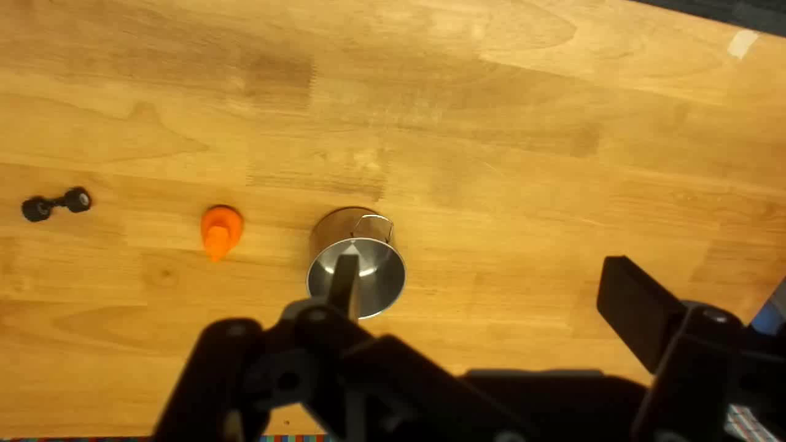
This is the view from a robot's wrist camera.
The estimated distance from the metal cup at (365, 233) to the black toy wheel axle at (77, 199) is 26.1cm.
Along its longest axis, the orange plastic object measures 5.0cm.
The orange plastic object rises 4.3cm from the table.
